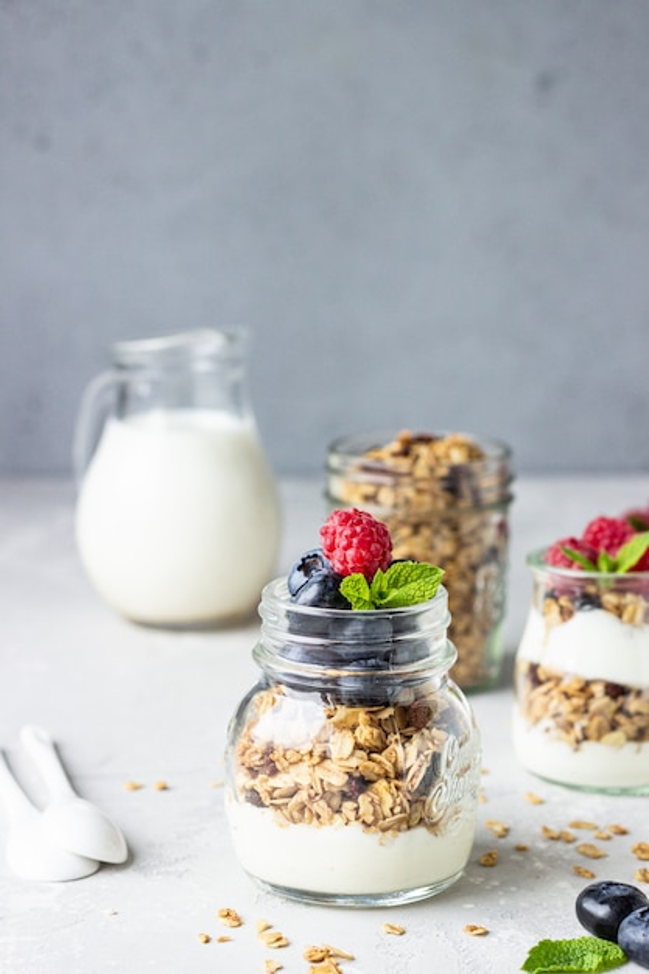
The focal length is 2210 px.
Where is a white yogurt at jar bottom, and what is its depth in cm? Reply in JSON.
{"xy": [347, 854], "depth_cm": 71.5}
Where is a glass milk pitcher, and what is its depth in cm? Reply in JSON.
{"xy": [175, 483], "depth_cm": 102.6}
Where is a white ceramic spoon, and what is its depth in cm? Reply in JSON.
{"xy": [72, 808], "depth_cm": 77.1}
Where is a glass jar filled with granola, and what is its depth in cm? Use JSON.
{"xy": [354, 752], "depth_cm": 71.2}
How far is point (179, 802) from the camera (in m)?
0.824
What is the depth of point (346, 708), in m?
0.719
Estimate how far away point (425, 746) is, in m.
0.721
